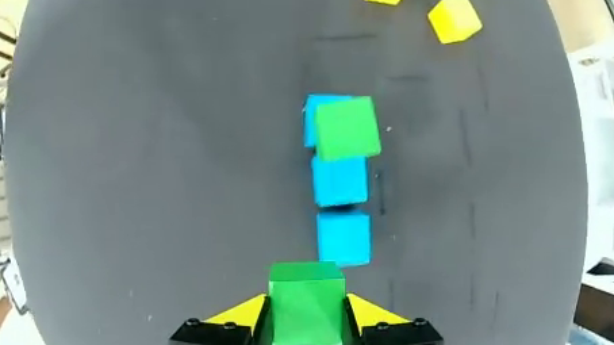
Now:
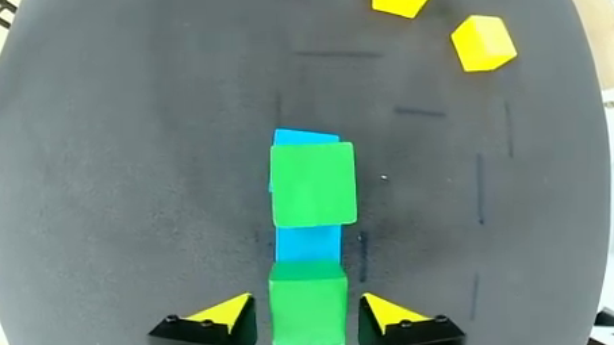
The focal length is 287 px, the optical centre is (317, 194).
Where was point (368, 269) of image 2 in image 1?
[386, 203]
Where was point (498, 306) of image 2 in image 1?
[496, 236]
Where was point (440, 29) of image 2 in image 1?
[420, 11]
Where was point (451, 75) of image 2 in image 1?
[431, 47]
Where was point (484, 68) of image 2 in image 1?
[457, 39]
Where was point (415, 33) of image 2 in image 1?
[400, 16]
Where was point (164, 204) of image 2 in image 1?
[207, 174]
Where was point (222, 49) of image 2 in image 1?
[243, 40]
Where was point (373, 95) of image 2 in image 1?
[372, 69]
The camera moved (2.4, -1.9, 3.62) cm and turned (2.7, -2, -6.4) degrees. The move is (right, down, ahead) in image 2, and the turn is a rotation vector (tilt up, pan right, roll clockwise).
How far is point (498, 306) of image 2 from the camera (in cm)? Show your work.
Match in image 1: (496, 236)
Lens distortion: too large to triangulate
Depth ≈ 16.9 cm
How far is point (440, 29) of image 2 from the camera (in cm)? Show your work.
Match in image 1: (420, 11)
Lens distortion: too large to triangulate
Depth ≈ 16.3 cm
